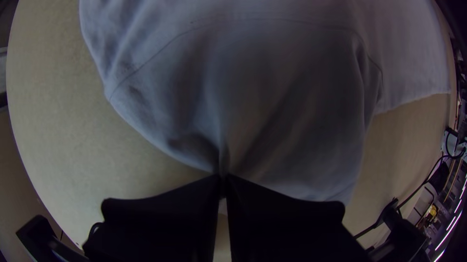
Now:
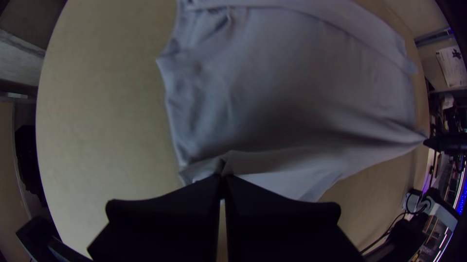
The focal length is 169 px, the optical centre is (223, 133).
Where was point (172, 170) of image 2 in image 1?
[97, 82]
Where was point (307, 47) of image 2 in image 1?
out of view
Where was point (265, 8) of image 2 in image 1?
out of view
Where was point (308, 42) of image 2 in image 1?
out of view
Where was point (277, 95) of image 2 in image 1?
out of view
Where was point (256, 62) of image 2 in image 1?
out of view
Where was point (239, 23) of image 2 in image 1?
out of view
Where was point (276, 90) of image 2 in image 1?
out of view
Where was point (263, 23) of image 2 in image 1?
out of view
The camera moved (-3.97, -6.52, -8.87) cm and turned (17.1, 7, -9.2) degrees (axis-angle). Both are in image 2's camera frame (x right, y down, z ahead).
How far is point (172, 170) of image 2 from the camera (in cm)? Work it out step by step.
Same point in image 1: (97, 82)
Lens distortion: too large to triangulate
Estimated depth ≈ 17.7 cm
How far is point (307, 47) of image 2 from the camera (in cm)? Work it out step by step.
Same point in image 1: out of view, so can't triangulate
Estimated depth ≈ 18.4 cm
